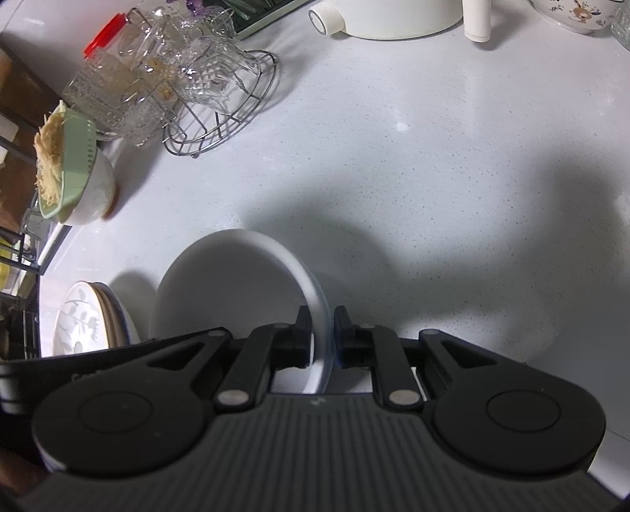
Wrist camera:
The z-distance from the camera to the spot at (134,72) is 26.1 cm.
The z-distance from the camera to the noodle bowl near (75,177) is 23.8 cm.
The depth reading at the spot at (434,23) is 20.7 cm.
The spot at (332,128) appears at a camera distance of 22.7 cm.
